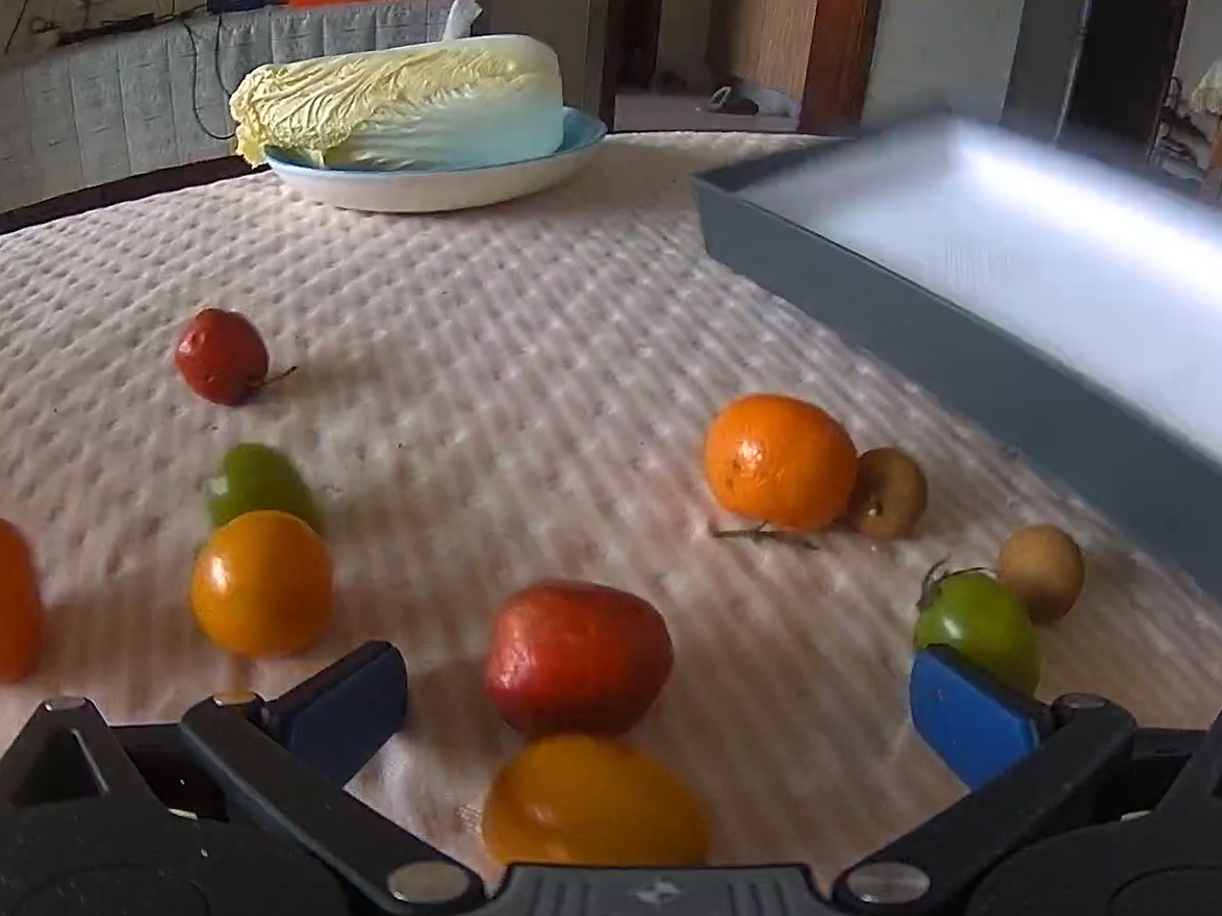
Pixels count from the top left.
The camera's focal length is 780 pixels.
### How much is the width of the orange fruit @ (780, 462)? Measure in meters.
0.040m

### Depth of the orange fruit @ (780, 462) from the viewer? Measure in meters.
0.188m

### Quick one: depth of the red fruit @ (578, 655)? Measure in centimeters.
13.7cm

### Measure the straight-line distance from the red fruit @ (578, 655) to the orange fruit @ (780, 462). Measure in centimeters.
7.6cm

